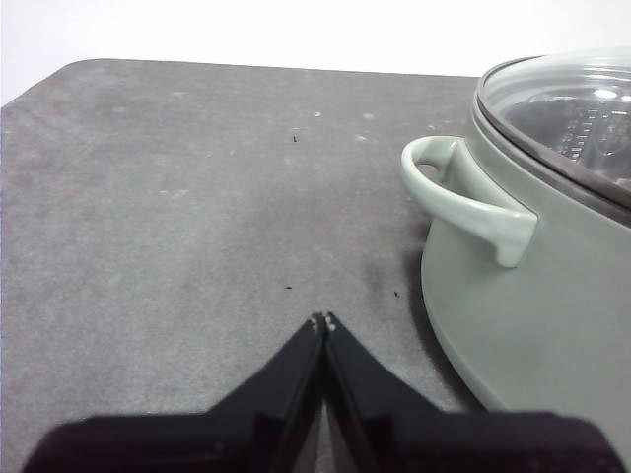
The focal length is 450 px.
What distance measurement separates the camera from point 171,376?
243 mm

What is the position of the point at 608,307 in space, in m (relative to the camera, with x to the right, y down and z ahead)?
(0.098, 0.024, 0.154)

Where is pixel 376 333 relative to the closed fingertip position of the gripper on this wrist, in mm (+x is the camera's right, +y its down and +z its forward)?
(33, 33, 144)

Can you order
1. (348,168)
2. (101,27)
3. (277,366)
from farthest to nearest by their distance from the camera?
(101,27), (348,168), (277,366)

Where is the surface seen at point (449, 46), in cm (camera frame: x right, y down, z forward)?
(20.3, -30.7, 72.6)

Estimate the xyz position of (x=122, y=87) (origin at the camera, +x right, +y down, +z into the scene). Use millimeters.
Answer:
(-272, -204, 612)

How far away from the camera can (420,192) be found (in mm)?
178

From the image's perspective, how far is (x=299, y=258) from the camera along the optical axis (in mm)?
332

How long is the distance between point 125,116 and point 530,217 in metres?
0.493

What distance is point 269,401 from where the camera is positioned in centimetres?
8.2

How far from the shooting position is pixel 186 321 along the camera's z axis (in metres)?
0.276

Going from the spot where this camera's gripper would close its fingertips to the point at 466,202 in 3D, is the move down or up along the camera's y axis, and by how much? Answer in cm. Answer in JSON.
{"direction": "up", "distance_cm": 4.0}

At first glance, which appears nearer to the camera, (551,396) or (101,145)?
(551,396)

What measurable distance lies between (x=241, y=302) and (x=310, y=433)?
19.4 cm

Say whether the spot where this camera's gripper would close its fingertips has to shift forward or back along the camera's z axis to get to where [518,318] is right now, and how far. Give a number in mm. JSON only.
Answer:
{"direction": "forward", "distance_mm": 55}

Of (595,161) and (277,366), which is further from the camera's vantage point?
(595,161)

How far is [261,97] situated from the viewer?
0.607 m

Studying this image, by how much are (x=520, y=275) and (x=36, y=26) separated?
0.788 m

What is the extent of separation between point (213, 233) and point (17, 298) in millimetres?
133

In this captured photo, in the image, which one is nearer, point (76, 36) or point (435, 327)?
point (435, 327)

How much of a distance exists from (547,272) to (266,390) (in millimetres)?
128

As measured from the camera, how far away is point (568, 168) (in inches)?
6.20

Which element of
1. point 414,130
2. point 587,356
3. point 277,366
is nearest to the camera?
point 277,366

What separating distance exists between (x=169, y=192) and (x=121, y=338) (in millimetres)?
167

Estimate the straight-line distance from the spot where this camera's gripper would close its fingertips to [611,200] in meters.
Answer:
0.101

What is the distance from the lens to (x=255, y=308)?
28.8cm

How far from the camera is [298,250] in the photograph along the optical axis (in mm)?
339
